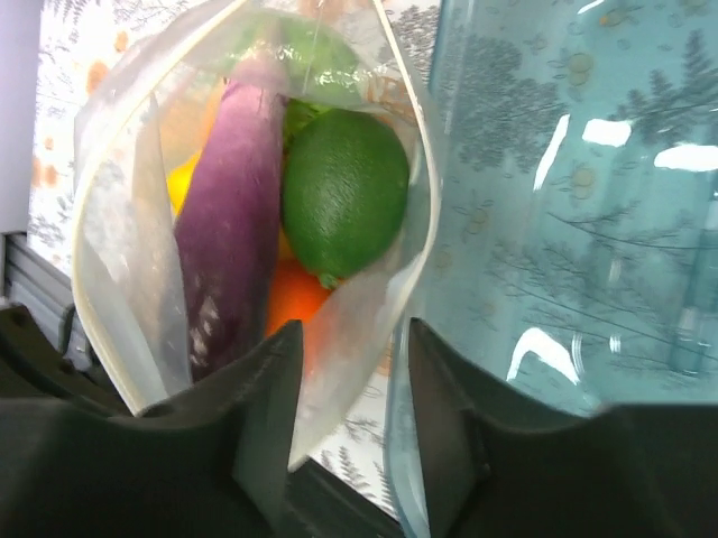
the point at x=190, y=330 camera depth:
6 inches
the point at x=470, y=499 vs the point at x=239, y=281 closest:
the point at x=470, y=499
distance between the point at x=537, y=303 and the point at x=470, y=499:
9 inches
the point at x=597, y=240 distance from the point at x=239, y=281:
7 inches
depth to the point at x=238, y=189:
7 inches
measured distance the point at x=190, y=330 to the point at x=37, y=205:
20 inches
